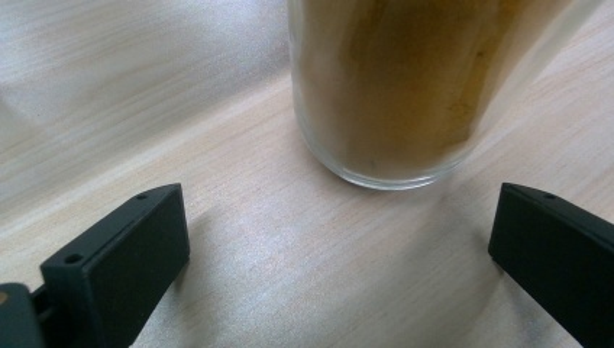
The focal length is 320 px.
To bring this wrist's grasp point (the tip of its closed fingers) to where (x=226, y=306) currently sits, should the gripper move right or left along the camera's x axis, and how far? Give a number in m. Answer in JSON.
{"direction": "left", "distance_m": 0.034}

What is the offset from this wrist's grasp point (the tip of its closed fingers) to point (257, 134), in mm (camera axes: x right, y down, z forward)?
(-30, -23, 12)

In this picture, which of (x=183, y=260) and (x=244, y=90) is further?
(x=244, y=90)

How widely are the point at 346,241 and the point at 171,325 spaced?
0.059 m

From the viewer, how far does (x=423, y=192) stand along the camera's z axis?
0.113 meters

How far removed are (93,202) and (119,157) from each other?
1.9 centimetres

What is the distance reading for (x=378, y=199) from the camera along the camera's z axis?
11.2cm

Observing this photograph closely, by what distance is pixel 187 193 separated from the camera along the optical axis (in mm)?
113

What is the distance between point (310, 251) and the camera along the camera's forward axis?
10.3 centimetres

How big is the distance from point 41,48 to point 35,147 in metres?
0.060

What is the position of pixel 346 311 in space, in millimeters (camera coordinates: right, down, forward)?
(12, 41, 94)

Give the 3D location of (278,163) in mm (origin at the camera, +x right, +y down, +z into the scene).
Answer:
(-11, -4, 119)

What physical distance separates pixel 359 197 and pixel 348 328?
0.042 meters

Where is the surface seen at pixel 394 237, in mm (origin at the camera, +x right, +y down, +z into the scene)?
(29, 21, 105)

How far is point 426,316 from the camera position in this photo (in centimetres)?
9.4

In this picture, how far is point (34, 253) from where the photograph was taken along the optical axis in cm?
10.2

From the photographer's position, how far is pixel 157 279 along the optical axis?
72mm

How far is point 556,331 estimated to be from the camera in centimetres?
8.3

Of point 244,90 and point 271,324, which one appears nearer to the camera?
point 271,324

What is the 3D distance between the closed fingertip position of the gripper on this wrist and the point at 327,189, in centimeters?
0.3

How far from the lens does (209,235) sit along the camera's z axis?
10.5 cm

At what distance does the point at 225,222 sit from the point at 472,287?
8.3cm

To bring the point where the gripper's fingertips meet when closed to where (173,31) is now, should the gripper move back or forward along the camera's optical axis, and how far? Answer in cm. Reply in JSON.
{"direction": "forward", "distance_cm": 4.1}
